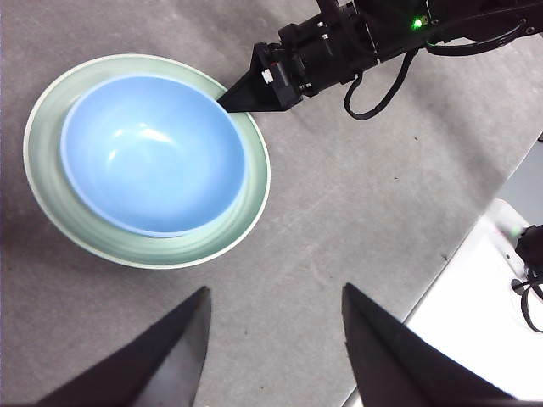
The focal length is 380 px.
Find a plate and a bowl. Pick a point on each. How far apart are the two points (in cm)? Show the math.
Plate: at (255, 181), depth: about 36.4 cm
Bowl: at (153, 153), depth: about 34.8 cm
Offset across the image: about 9.4 cm
Depth offset = 36.4 - 34.8 = 1.6 cm
Straight-line distance = sqrt(offset across the image^2 + depth offset^2) = sqrt(9.4^2 + 1.6^2) = 9.5 cm
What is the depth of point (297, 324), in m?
0.344
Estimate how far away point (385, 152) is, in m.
0.478
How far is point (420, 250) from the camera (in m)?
0.433
